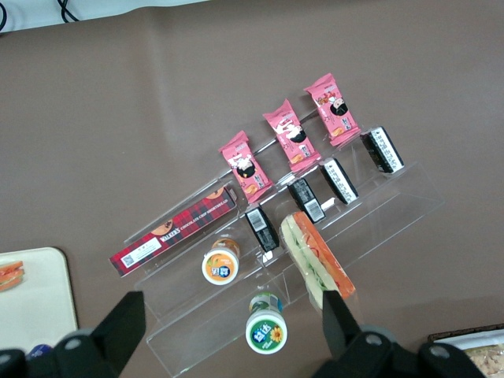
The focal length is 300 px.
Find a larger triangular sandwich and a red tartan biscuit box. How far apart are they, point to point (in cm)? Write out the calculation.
Larger triangular sandwich: at (315, 264), depth ~ 40.6 cm
Red tartan biscuit box: at (175, 228), depth ~ 51.4 cm
Difference across the image ~ 21.9 cm
Depth difference = 51.4 - 40.6 = 10.8 cm
Distance = sqrt(difference across the image**2 + depth difference**2) = sqrt(21.9**2 + 10.8**2) = 24.4 cm
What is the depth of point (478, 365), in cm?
60.6
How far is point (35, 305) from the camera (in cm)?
64.6
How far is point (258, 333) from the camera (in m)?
0.40
